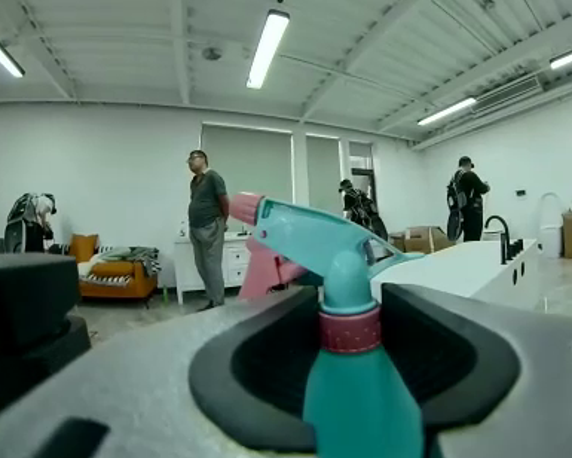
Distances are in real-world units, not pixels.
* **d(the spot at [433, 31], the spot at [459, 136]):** 2.946 m
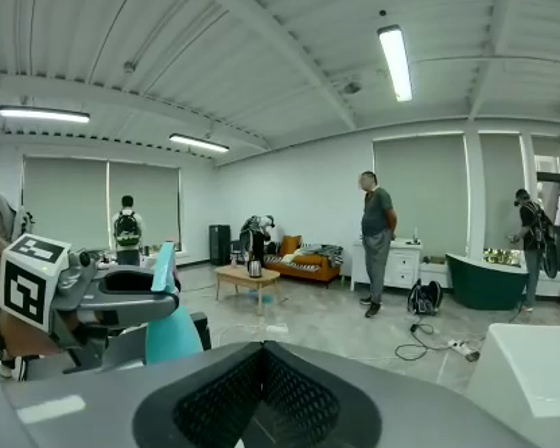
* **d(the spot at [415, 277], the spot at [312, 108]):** 3.029 m
